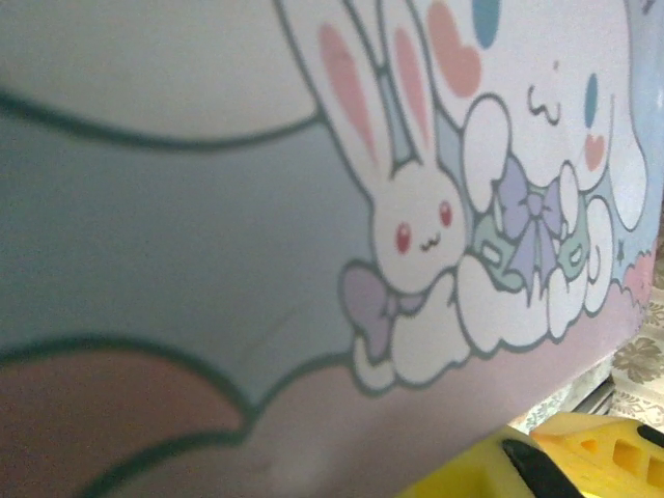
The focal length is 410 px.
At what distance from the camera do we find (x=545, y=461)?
0.058 m

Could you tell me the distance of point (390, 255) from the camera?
0.170 ft

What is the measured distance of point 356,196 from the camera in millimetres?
49

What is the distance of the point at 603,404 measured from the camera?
0.556 metres

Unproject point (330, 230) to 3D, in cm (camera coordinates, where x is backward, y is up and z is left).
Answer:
(-4.7, 0.2, 0.1)

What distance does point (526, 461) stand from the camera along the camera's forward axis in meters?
0.058

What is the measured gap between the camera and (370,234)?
5.0cm

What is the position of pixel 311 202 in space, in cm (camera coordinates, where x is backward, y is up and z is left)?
(-4.5, 0.5, 0.3)

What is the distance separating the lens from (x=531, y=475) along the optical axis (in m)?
0.055

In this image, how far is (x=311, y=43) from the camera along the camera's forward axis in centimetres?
4.4

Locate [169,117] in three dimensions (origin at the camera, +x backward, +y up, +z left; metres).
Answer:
(-0.037, 0.012, 0.015)

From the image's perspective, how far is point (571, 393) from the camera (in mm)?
431
